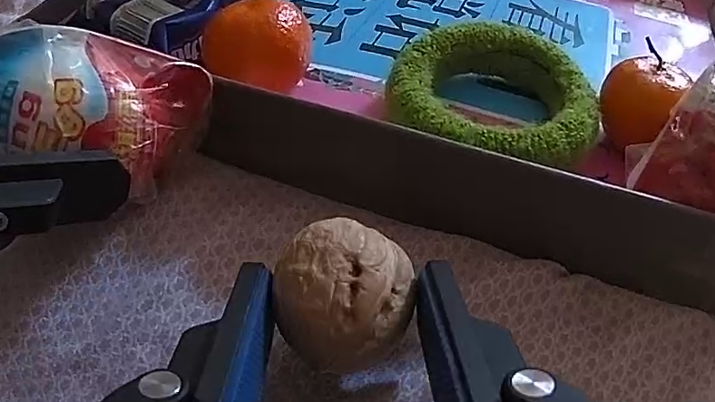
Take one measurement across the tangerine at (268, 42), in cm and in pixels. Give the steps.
Actual size ≈ 4.1 cm
Opposite edges: (205, 25), (312, 54)
Size in pixels = √((312 - 205)² + (54 - 25)²) = 111 px
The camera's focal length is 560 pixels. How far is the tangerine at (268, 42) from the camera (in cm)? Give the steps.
Distance from the camera = focal length × actual size / size in pixels = 560 × 4.1 / 111 = 20.7 cm
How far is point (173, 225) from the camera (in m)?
0.163
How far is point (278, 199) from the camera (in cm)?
17.3
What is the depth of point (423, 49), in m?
0.194
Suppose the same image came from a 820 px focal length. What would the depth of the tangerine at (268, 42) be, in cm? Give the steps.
Distance from the camera = focal length × actual size / size in pixels = 820 × 4.1 / 111 = 30.3 cm
